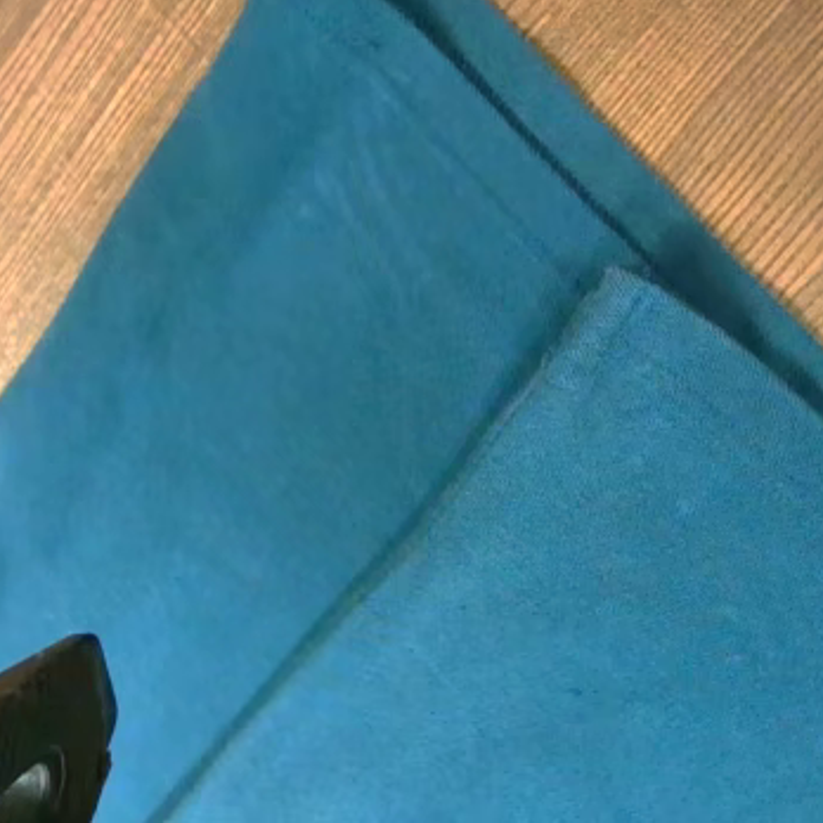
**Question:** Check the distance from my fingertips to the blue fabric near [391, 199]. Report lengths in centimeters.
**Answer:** roughly 17.2 centimeters

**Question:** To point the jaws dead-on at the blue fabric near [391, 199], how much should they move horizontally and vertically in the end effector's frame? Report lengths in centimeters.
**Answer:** left 3.3 centimeters, up 2.8 centimeters

